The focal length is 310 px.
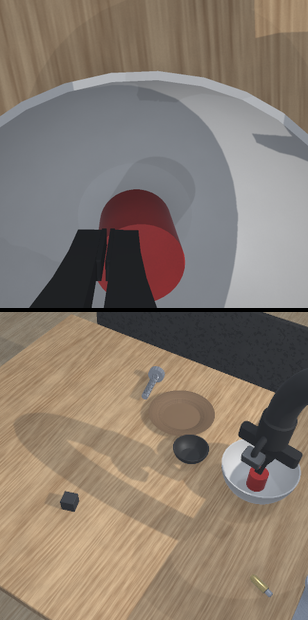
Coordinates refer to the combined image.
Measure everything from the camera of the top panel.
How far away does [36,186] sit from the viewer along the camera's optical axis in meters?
0.170

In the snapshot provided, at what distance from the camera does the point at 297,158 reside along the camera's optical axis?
13.3 centimetres

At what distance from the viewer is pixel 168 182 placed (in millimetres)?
194

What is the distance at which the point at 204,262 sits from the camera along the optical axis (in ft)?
0.668

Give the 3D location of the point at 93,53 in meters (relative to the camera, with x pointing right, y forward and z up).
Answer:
(-0.034, 0.173, 0.057)

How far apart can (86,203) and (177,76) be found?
11.5 cm

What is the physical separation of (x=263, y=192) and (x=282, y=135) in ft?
0.179

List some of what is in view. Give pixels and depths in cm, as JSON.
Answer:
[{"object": "cylinder", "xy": [152, 237], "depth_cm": 15.2}, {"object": "bowl", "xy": [160, 143], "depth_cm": 18.1}]

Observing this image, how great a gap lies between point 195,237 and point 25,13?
0.168 metres

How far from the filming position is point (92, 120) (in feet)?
0.505

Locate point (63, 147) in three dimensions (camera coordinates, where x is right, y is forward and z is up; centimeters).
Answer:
(-4.9, 16.4, 0.3)

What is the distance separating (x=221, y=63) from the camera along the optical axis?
18.2 cm

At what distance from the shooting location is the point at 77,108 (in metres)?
0.136

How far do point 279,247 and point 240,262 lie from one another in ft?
0.094

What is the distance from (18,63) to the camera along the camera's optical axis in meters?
0.170
